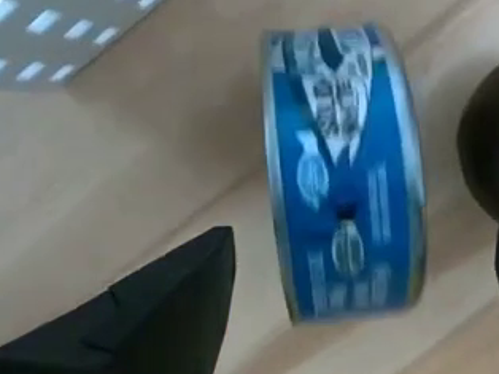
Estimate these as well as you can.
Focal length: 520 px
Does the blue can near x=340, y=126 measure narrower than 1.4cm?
no

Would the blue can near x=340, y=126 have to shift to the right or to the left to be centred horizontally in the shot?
left

